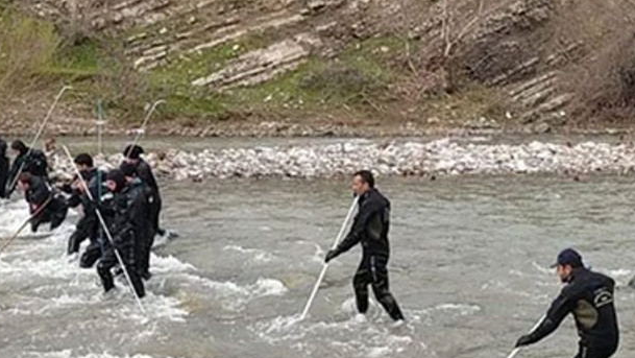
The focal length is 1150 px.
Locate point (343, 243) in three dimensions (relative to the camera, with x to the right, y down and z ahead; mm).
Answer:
(378, 940, 16663)

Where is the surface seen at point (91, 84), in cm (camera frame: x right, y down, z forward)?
(-1090, -456, 5524)

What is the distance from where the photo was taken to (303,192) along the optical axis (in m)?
33.3

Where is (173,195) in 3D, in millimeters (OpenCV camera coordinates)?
(-4063, 472, 32322)

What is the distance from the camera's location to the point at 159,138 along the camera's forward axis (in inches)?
1925

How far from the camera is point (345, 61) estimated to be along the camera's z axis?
57933 millimetres

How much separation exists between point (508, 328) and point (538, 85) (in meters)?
39.9

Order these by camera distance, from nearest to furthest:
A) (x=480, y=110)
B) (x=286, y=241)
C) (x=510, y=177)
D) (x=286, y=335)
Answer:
(x=286, y=335) < (x=286, y=241) < (x=510, y=177) < (x=480, y=110)

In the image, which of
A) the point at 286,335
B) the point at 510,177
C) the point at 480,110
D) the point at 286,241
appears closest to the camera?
the point at 286,335

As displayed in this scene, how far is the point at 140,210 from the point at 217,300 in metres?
1.99

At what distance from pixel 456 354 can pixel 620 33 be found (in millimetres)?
39093

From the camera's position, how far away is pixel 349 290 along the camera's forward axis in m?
19.6

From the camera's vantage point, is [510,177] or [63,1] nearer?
[510,177]

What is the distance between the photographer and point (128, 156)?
69.2 feet

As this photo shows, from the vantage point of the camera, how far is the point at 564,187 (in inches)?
1343

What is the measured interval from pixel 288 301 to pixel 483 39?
41.3 metres

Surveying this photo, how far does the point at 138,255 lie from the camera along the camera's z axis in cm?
1882

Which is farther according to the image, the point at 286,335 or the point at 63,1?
the point at 63,1

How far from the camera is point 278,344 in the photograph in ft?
53.4

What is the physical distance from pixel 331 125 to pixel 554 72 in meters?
11.9

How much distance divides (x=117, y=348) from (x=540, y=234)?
1264 cm

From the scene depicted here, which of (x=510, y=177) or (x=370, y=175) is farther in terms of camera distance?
(x=510, y=177)

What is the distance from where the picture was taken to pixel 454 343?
16320mm
